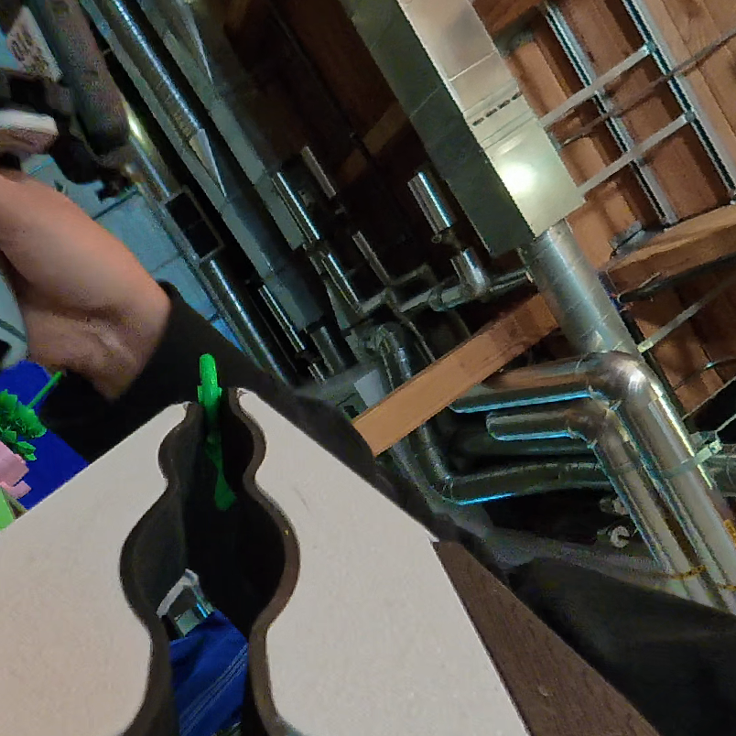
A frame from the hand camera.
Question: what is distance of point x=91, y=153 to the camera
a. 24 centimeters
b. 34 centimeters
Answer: b

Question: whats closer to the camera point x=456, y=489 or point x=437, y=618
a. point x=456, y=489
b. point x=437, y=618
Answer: b

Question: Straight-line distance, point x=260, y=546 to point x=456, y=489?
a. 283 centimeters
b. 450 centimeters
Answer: b

